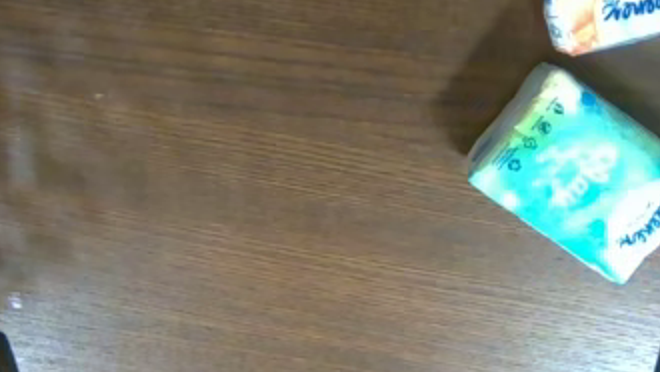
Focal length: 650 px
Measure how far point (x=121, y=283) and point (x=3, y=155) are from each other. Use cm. 7.6 cm.
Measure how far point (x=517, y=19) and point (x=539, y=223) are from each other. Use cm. 7.9 cm.
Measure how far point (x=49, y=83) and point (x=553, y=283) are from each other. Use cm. 23.0 cm.
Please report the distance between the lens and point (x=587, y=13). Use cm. 21.8 cm.
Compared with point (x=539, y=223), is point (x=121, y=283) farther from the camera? Yep.
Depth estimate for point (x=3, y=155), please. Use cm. 28.4 cm.
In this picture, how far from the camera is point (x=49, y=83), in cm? 27.2 cm.
